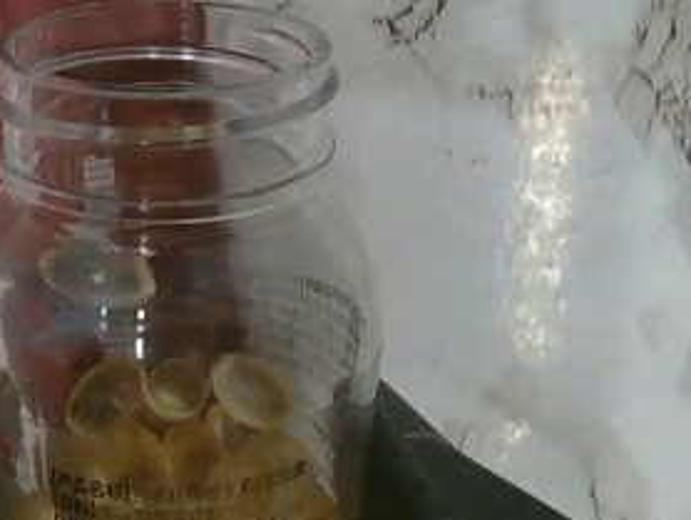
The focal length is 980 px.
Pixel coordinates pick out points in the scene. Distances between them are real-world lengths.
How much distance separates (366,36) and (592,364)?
0.07 meters

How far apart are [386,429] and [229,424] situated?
0.02m

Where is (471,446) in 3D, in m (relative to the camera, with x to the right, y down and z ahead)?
(0.023, 0.035, 0.189)

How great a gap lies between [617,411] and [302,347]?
4.06 inches

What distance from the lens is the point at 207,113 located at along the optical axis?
96mm

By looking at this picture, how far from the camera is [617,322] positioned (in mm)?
182

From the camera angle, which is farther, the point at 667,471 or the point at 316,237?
the point at 667,471

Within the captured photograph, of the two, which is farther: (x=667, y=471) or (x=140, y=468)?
(x=667, y=471)

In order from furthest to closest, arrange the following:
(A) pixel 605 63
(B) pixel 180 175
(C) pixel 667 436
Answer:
(C) pixel 667 436
(A) pixel 605 63
(B) pixel 180 175

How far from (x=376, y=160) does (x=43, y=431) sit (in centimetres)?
8.8

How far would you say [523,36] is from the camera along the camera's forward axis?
0.17 metres

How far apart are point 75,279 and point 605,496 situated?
0.434 feet

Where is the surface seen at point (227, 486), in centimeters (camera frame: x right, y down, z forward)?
(-1.2, 2.3, 10.0)

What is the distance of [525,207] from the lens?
0.572 feet

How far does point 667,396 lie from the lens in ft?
0.62

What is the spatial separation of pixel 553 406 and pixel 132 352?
0.363ft

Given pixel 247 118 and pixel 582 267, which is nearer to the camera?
pixel 247 118

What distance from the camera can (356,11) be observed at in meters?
0.16

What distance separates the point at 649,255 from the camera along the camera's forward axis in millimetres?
179

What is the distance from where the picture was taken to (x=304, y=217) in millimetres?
105

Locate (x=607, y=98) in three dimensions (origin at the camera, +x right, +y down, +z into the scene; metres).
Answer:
(0.043, -0.027, 0.169)

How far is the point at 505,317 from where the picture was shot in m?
0.18

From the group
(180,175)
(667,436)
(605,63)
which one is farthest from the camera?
(667,436)
